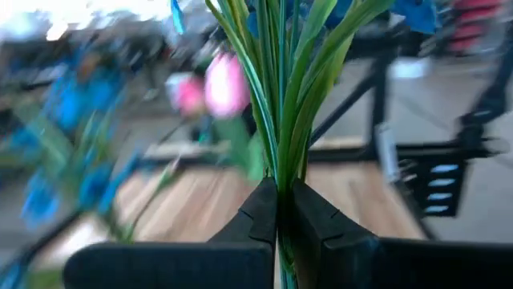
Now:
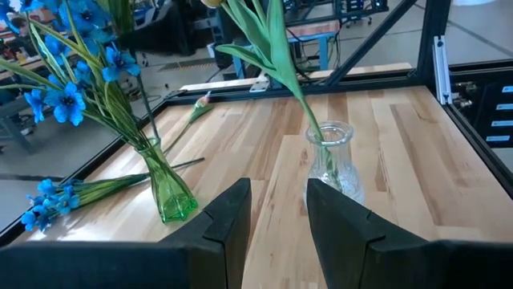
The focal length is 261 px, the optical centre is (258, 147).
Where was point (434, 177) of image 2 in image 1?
hidden
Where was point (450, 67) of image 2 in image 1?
[397, 146]
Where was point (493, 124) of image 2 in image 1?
[430, 196]
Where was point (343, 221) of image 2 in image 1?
on the gripper
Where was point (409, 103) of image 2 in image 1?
[363, 179]
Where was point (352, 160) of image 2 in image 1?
hidden
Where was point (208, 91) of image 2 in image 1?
[177, 157]
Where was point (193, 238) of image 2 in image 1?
on the gripper
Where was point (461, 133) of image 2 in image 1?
[405, 211]
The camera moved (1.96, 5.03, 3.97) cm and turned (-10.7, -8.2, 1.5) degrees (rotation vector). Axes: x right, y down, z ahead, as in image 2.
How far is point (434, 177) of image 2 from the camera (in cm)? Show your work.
In image 1: hidden, so can't triangulate
Depth by eye ≈ 38.0 cm
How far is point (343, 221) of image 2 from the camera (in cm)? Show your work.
In image 1: it moves with the camera, so can't triangulate
Depth by eye ≈ 7.2 cm
